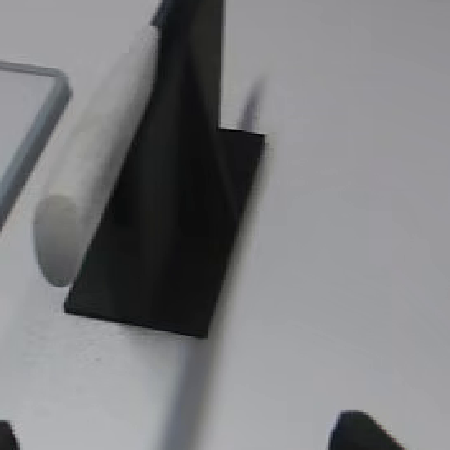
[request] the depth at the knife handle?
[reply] 27.5 centimeters.
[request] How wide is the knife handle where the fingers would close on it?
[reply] 2.2 centimeters.
